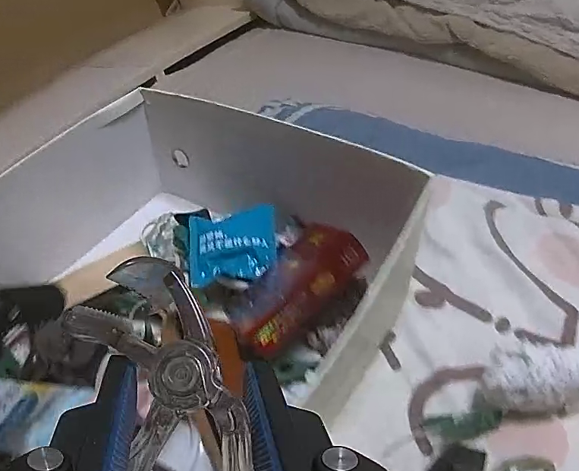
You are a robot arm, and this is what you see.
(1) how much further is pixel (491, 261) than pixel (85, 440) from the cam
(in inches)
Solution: approximately 11.0 inches
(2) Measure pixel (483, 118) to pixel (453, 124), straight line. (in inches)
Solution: approximately 2.0 inches
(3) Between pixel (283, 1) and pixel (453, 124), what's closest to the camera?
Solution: pixel (453, 124)
